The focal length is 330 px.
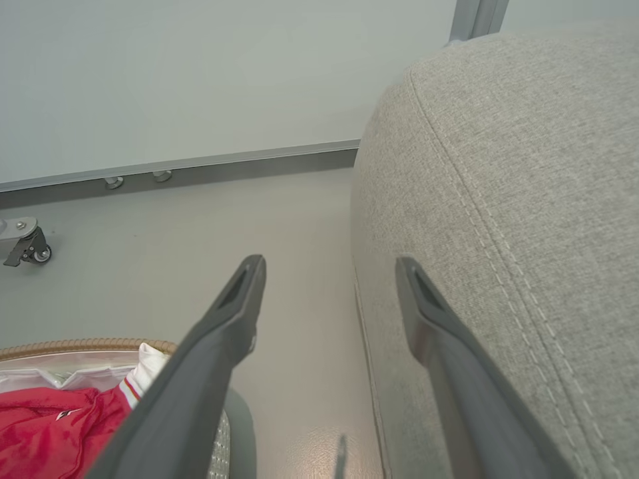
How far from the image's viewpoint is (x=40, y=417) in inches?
12.24

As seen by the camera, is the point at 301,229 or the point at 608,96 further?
the point at 301,229

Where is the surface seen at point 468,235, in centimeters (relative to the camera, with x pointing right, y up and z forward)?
(7.1, 0.2, 15.5)

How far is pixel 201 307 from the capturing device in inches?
19.63

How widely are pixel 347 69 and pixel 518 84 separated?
0.38 metres

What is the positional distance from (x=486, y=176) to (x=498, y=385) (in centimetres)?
12.6

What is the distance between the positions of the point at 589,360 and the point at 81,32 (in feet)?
2.05

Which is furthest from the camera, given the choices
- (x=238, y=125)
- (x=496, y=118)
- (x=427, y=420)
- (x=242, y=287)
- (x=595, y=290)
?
(x=238, y=125)

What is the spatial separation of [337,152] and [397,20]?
0.936 feet

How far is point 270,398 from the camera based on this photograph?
41.1 cm

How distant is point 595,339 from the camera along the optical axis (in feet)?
0.36

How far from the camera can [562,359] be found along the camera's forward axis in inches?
4.40

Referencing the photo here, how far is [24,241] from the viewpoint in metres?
0.54

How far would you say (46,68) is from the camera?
45.8cm

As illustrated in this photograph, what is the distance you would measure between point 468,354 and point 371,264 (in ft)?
0.58

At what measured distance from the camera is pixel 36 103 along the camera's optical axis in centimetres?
49.6

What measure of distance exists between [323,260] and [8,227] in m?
0.54

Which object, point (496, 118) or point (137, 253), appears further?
point (137, 253)

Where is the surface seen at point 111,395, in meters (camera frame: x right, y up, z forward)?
(-0.206, -0.155, 0.315)

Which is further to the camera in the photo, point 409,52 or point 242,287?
point 409,52

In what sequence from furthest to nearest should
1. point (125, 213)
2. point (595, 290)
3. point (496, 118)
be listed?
point (125, 213) > point (496, 118) > point (595, 290)

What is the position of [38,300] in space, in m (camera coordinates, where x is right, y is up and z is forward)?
(-0.472, -0.102, 0.528)

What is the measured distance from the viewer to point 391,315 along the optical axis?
0.20 metres
